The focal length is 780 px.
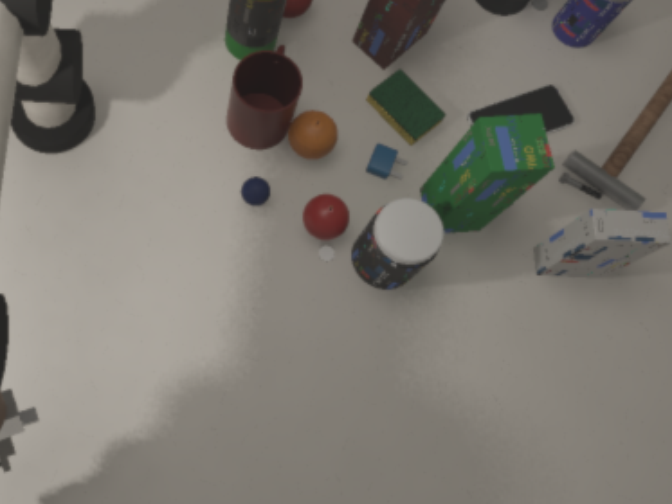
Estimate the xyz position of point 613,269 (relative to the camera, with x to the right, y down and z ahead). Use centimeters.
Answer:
(34.3, 2.0, 109.0)

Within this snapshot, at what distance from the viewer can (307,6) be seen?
1.131 meters

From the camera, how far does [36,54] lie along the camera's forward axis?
79.2cm

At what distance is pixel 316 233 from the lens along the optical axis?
40.58 inches

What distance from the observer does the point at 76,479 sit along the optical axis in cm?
91.2

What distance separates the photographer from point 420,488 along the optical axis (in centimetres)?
99.9

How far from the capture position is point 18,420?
72.0cm

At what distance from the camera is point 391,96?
1126 mm

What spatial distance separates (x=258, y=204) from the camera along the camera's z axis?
1.041m

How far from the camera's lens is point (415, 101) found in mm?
1131
